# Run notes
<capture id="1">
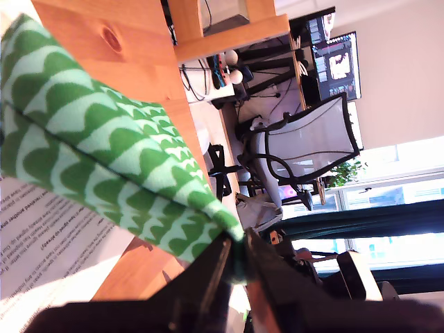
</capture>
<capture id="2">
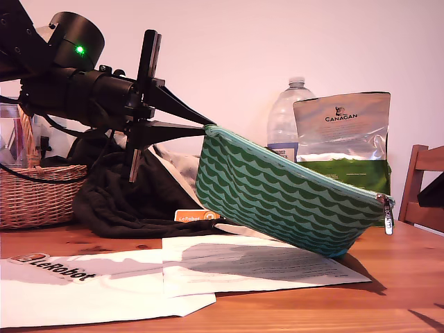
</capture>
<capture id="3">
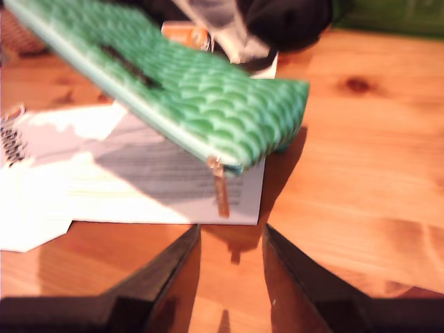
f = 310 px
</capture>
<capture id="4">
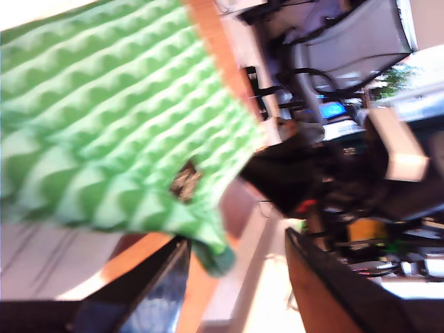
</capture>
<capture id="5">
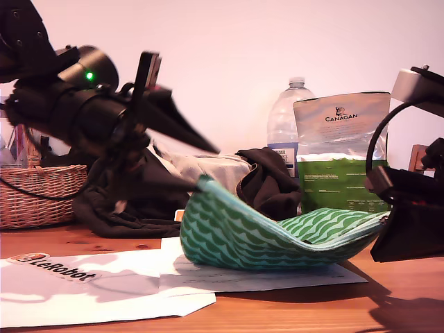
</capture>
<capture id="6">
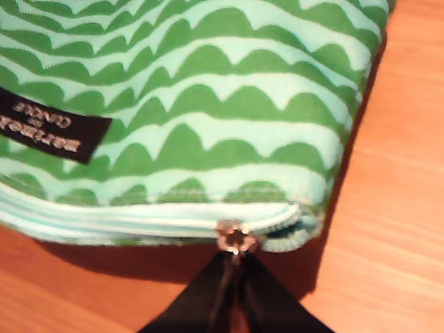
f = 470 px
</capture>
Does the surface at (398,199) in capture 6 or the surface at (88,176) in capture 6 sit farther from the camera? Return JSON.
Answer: {"result": "surface at (398,199) in capture 6"}
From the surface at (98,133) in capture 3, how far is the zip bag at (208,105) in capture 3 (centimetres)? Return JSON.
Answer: {"result_cm": 22.5}
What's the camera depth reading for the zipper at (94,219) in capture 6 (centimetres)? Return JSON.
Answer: {"result_cm": 12.3}
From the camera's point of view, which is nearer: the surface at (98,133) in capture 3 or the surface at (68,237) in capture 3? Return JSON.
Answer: {"result": "surface at (68,237) in capture 3"}
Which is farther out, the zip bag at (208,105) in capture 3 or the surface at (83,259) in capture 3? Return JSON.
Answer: {"result": "surface at (83,259) in capture 3"}
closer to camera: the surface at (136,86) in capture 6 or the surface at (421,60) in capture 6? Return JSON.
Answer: {"result": "surface at (136,86) in capture 6"}
